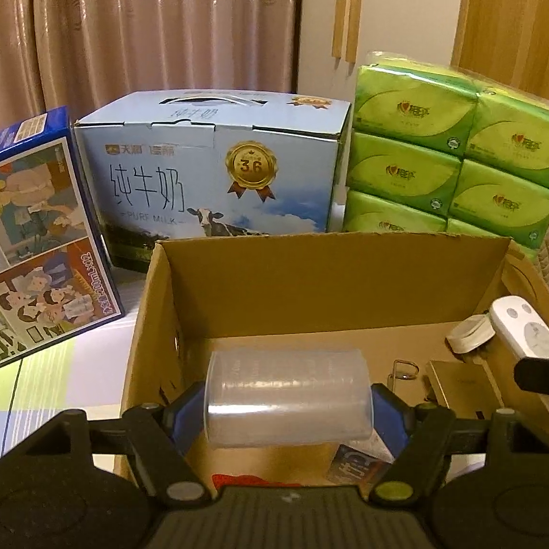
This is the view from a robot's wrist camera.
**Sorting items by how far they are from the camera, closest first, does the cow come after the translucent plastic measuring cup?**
yes

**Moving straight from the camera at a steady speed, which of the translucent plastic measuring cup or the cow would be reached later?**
the cow

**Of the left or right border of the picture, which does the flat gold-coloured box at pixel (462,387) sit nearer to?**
right

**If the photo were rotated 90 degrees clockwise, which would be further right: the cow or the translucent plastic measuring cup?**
the cow

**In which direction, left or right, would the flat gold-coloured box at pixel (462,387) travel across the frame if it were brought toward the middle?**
left

